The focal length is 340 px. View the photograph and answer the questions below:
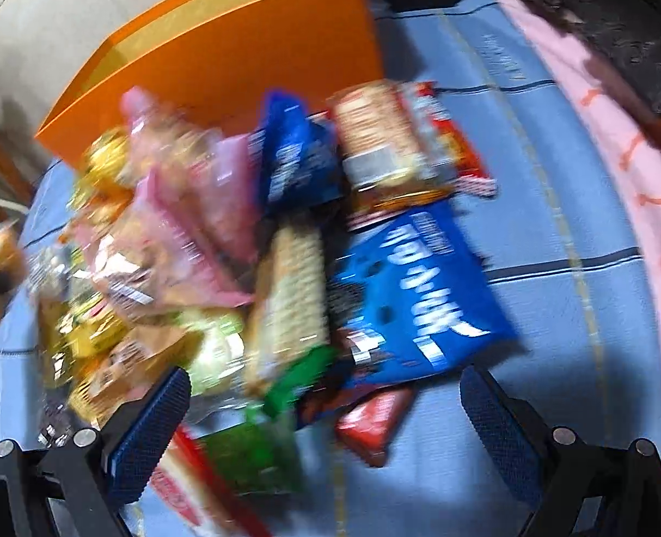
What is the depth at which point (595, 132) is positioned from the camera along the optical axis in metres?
0.19

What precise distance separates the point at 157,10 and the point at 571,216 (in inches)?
19.65

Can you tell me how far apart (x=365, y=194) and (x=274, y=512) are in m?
0.19

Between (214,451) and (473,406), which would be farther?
(214,451)

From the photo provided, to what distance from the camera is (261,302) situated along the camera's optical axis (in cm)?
15.3

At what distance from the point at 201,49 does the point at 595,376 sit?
12.87 inches

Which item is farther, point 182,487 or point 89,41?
point 89,41

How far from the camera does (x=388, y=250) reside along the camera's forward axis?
0.16 meters

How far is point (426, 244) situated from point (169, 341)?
0.14m

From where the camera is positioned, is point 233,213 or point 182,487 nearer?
point 182,487

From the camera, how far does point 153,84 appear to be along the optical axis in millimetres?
210

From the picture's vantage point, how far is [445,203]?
6.94 inches

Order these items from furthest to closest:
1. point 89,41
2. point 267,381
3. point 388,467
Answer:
point 89,41 → point 388,467 → point 267,381

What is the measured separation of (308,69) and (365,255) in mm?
157

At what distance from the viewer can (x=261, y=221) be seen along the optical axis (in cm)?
17.4

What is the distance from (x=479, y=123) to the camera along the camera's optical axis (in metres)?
0.22

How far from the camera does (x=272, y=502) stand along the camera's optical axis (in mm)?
155

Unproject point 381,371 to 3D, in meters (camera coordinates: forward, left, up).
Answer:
(0.129, -0.021, -0.041)

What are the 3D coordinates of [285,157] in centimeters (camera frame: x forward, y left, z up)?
(15.3, 2.2, 5.3)

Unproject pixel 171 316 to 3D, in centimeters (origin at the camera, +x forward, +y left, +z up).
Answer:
(16.4, 8.5, -2.6)

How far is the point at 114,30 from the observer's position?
1.154 ft

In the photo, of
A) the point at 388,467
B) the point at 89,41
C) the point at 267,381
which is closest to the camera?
the point at 267,381

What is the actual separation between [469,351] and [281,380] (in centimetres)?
7.4
